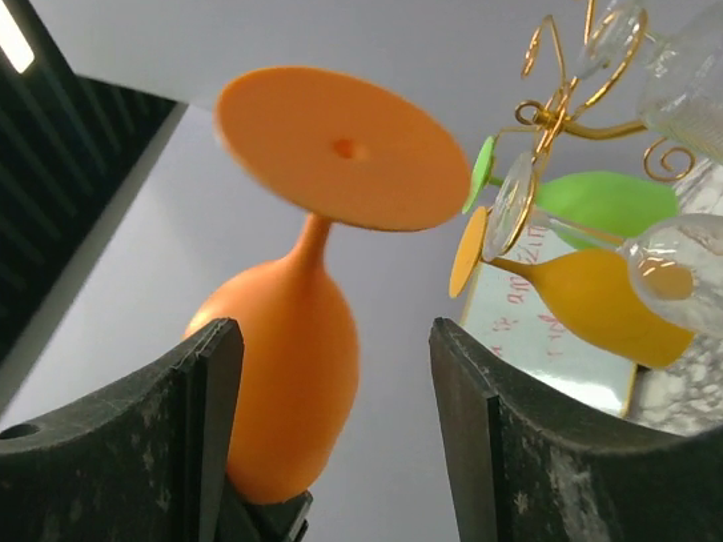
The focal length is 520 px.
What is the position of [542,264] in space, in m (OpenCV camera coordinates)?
(0.140, -0.005, 0.405)

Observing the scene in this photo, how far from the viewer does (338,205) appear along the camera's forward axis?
12.4 centimetres

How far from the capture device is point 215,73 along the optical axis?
39.12 inches

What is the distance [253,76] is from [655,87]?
0.23 meters

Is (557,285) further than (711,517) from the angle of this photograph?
Yes

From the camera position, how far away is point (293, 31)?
832 millimetres

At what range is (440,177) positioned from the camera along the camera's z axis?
0.15 metres

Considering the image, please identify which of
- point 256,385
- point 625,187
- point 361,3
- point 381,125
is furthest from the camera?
point 361,3

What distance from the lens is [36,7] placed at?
0.98 m

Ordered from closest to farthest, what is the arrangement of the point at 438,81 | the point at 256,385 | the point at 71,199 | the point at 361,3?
the point at 256,385 → the point at 361,3 → the point at 438,81 → the point at 71,199

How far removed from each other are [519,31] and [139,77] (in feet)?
2.60

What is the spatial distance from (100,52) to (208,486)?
1.18m

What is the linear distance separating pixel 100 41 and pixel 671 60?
1.08 meters

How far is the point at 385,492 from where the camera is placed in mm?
877

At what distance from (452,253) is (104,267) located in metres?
0.69

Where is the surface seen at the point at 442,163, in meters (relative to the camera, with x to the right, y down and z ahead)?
(0.023, -0.031, 0.151)

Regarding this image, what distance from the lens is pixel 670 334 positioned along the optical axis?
0.37 meters

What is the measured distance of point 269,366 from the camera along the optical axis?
0.18 m

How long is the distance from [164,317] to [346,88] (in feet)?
2.96

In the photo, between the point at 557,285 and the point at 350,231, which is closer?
the point at 557,285

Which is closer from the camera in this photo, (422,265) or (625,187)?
(625,187)

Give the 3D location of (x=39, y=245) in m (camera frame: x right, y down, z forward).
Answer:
(-1.831, -0.144, 2.912)

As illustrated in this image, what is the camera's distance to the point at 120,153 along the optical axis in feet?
10.94
